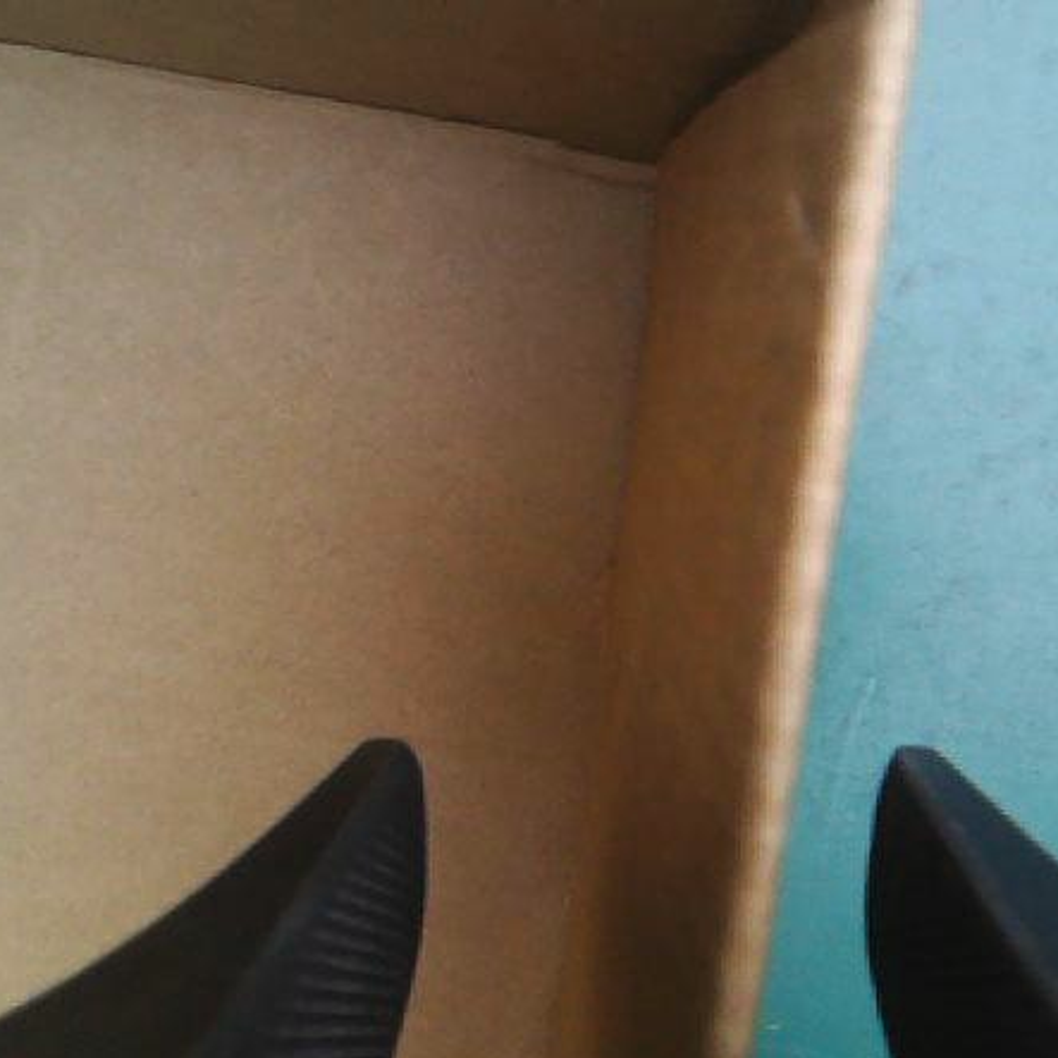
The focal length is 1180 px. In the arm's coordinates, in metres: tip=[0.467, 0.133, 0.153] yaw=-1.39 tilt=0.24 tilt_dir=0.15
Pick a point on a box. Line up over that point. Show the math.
Box: pixel (364, 371)
Going straight down, the gripper lands at: (640, 693)
Offset right in the image ≈ -0.041 m
Offset up in the image ≈ 0.046 m
Image right, in the arm's axes = (cos(yaw), sin(yaw)) = (cos(-1.39), sin(-1.39)) = (0.180, -0.984)
Image up, in the arm's axes = (-sin(yaw), cos(yaw)) = (0.984, 0.180)
Move = offset right · image right + offset up · image up = -0.041 · (0.180, -0.984) + 0.046 · (0.984, 0.180) = (0.038, 0.049) m
Target = tip + move = (0.467, 0.133) + (0.038, 0.049) = (0.505, 0.182) m
Length of the move = √(0.038² + 0.049²) = 0.062 m
Lined up before the move (within 0.02 m)? 0.062 ≥ 0.02, so no
